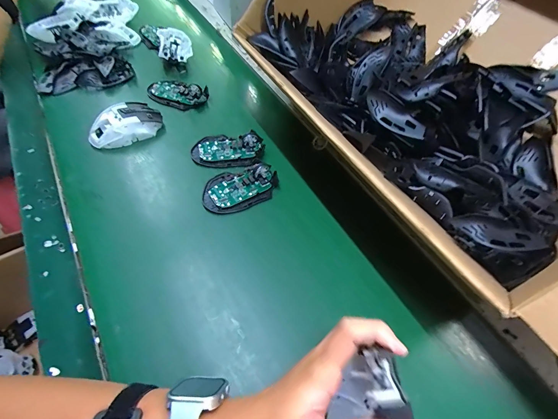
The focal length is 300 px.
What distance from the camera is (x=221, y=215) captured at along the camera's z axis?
42.6 centimetres

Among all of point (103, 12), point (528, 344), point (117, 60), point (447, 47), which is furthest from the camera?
point (103, 12)

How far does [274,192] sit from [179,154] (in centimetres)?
17.8

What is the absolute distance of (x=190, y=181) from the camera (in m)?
0.455

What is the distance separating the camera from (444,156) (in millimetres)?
407

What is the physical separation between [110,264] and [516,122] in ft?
1.904

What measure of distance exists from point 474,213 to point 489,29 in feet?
0.938

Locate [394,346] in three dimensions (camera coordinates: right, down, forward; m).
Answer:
(0.081, 0.096, 0.210)

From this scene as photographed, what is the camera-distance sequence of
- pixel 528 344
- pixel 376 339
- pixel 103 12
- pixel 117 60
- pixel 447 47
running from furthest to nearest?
1. pixel 103 12
2. pixel 117 60
3. pixel 447 47
4. pixel 528 344
5. pixel 376 339

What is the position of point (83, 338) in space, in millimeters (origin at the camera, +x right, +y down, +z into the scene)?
(-205, 135, 315)

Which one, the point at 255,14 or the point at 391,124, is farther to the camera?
the point at 255,14

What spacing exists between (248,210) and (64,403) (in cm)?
27.9

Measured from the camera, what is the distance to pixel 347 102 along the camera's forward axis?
457 mm

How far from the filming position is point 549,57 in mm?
402

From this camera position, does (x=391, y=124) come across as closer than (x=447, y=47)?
Yes

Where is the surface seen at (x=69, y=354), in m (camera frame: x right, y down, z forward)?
(-0.211, 0.146, 0.304)

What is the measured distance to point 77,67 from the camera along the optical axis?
579mm

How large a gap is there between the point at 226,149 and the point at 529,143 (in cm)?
42.2

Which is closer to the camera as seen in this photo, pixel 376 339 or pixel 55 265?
pixel 376 339

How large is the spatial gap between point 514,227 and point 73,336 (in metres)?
0.517

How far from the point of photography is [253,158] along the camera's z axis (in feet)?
1.605

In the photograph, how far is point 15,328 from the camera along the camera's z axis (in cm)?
59.9

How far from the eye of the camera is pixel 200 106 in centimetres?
56.2
